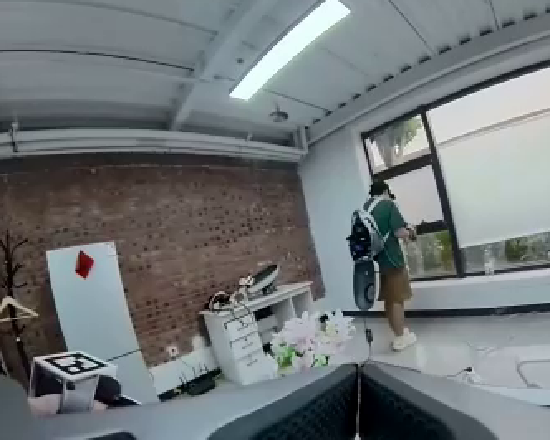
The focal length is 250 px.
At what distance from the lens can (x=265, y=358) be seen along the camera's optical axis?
2.420 m

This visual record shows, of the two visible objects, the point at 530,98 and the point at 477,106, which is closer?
the point at 530,98

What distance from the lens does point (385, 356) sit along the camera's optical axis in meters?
1.991

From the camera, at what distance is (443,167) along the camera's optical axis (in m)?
2.488

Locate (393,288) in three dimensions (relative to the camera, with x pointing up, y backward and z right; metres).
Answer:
(-0.638, -2.057, 1.067)

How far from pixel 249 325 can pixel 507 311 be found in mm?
2701

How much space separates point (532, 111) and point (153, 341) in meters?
4.660

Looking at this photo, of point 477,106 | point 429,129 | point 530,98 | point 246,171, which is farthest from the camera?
point 246,171

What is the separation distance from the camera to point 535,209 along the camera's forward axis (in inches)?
63.99

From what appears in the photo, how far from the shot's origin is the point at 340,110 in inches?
129.69

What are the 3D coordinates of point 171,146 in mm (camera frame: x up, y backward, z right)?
(822, -2908, -1186)

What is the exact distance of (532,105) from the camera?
1593mm

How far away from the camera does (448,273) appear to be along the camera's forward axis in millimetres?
2453

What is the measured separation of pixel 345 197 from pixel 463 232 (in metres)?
1.700

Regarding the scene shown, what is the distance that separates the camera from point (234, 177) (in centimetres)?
352.8

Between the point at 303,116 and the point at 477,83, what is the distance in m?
2.312

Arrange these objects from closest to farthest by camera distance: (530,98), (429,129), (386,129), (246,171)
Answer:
(530,98) < (429,129) < (386,129) < (246,171)

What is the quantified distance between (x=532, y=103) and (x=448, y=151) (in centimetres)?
112.2

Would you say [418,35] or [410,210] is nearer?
[418,35]

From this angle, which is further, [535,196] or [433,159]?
[433,159]

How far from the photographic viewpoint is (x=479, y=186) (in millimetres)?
2133

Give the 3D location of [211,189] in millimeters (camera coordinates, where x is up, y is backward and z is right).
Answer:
(384, -3300, -804)

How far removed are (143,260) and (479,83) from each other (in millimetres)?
4162
